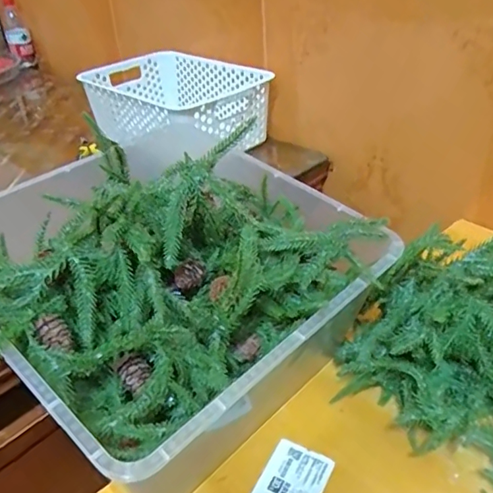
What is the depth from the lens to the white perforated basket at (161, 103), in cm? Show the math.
Opposite edges: (76, 79), (269, 84)
Physical size across the line of sight ≈ 33.4 cm
Size in pixels = √((269 - 76)² + (84 - 79)²) = 193 px
Focal length ≈ 520 px
Depth = focal length · physical size / size in pixels = 520 · 33.4 / 193 = 90.0 cm
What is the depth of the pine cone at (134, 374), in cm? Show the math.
Opposite edges: (145, 358), (123, 387)
Physical size across the line of sight ≈ 2.6 cm
Size in pixels = √((145 - 123)² + (387 - 358)²) = 36 px
Depth = focal length · physical size / size in pixels = 520 · 2.6 / 36 = 37.6 cm
